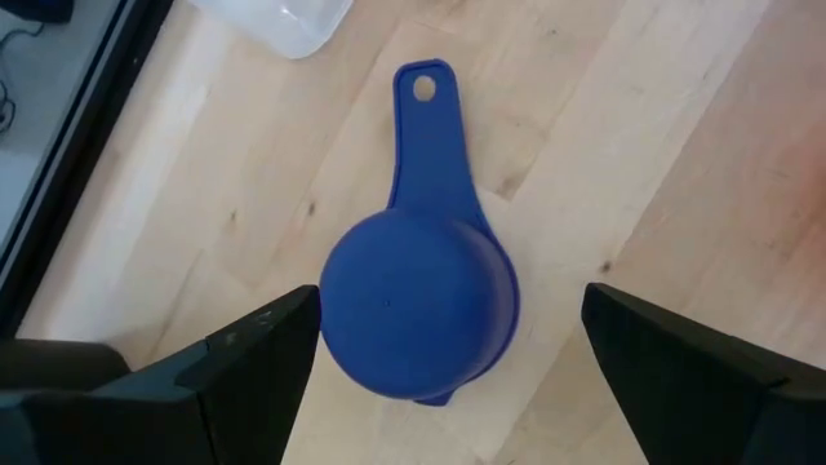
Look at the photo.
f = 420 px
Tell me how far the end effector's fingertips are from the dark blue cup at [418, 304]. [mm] 34 mm
